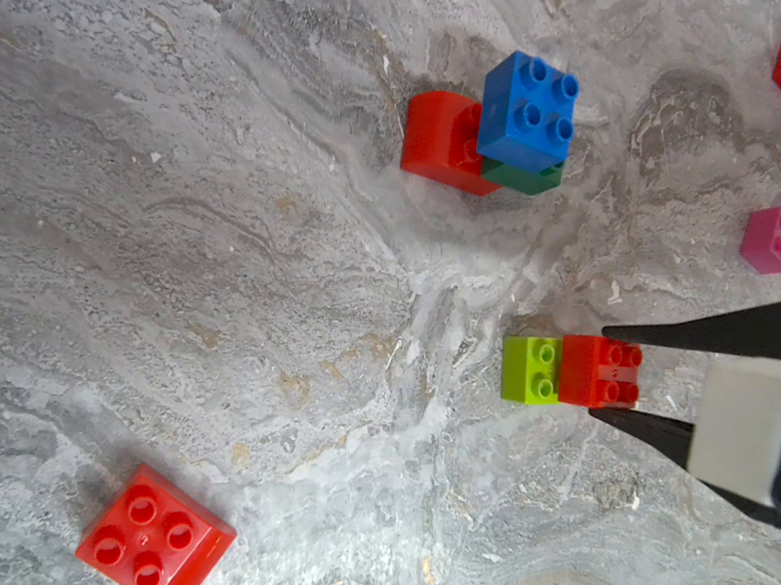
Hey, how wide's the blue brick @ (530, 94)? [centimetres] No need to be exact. 3
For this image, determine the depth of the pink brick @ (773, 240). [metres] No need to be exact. 0.32
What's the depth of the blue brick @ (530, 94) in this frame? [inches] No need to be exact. 7
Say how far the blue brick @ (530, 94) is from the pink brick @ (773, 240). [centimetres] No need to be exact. 24
